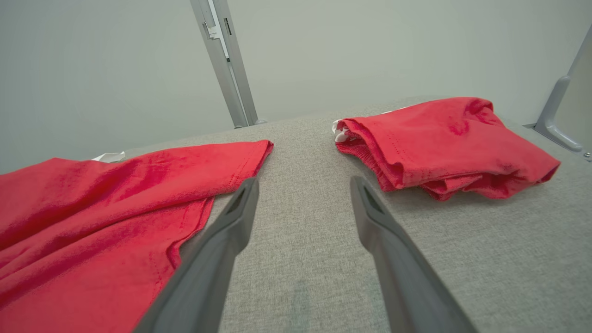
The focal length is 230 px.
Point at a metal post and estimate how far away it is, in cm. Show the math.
Pixel: (223, 64)
Opposite edges: (213, 65), (241, 57)
Size in the image = √((241 - 213)² + (65 - 57)²) = 29 px
Real size ≈ 7.5 cm
Distance = focal length × real size / size in the image = 230 × 7.5 / 29 = 59.5 cm
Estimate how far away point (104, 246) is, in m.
0.19
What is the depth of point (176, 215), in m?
0.21
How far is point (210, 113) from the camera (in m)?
0.64
